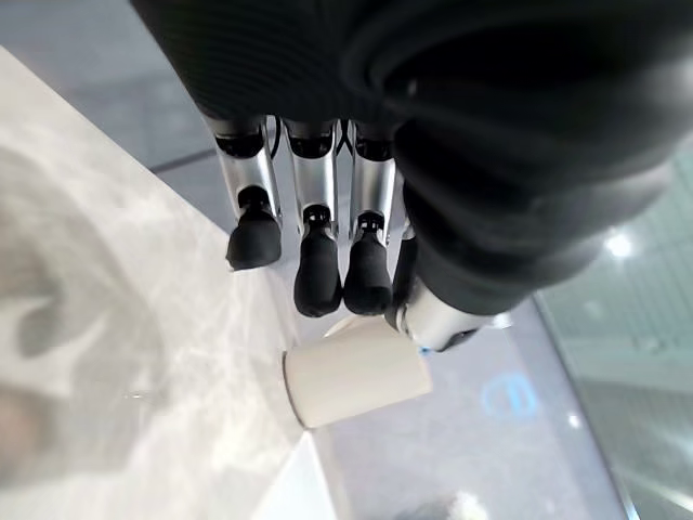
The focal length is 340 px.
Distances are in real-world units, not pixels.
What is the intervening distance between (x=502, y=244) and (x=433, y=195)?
0.016 metres

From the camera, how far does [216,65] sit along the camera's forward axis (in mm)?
63

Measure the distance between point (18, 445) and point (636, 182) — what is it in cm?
13.3

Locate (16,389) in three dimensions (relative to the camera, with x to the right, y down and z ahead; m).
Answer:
(-0.077, 0.024, 0.077)

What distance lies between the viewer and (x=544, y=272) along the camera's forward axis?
0.072 meters

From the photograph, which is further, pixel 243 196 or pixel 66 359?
pixel 243 196

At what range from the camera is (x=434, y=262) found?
8.4 centimetres

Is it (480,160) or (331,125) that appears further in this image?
(331,125)

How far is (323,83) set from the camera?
0.204 ft

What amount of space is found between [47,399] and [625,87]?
0.422ft

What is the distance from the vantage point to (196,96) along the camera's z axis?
73 mm

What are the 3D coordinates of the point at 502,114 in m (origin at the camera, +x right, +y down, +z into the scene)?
(0.021, -0.024, 0.048)

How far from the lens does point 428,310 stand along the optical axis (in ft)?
0.358

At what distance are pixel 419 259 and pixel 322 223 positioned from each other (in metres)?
0.065

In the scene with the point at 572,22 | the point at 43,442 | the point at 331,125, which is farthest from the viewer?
the point at 331,125

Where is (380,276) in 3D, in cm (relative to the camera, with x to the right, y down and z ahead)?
(1.0, -0.2, 13.0)

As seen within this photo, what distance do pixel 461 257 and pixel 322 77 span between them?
0.146 ft

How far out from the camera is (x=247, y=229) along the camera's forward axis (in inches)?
5.08

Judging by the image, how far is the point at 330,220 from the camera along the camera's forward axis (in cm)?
15.4

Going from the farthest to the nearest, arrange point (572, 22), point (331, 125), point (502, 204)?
point (331, 125) > point (502, 204) > point (572, 22)

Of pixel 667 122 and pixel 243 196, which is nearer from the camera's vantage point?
pixel 667 122

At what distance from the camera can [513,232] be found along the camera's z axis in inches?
2.46

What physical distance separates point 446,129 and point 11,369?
10.6 cm
